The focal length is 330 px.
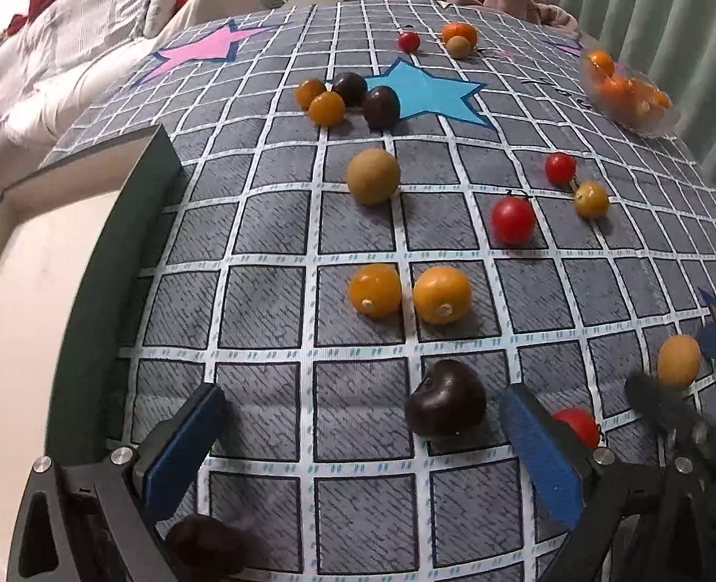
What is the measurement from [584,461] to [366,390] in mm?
76

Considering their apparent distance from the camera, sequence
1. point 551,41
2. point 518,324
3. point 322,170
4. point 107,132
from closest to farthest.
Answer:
point 518,324 → point 322,170 → point 107,132 → point 551,41

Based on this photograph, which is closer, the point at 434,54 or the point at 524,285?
the point at 524,285

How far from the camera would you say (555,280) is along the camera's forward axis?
5.27 inches

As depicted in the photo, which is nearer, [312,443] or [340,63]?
[312,443]

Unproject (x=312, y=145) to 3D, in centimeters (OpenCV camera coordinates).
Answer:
(-2.7, -8.6, 18.0)

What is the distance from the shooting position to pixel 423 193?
0.160 metres

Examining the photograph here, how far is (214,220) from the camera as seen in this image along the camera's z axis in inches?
6.08

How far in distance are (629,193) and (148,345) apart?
11.92 inches

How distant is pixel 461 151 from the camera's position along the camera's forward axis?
17.8 centimetres

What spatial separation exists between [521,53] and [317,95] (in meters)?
0.295

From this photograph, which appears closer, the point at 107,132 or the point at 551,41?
the point at 107,132

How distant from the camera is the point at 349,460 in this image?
0.101 meters

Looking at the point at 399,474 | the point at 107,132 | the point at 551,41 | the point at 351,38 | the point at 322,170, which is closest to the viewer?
the point at 399,474

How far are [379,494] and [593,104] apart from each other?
373 mm

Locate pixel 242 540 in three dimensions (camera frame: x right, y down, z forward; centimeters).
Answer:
(-4.1, 8.7, 8.6)

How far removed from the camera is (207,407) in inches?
3.72

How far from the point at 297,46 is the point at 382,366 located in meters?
0.340

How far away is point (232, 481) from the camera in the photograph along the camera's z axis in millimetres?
97

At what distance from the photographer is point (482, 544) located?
83 millimetres

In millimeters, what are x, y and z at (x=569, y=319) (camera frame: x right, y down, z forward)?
(94, 13, 124)

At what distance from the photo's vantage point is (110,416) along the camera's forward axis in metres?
0.104
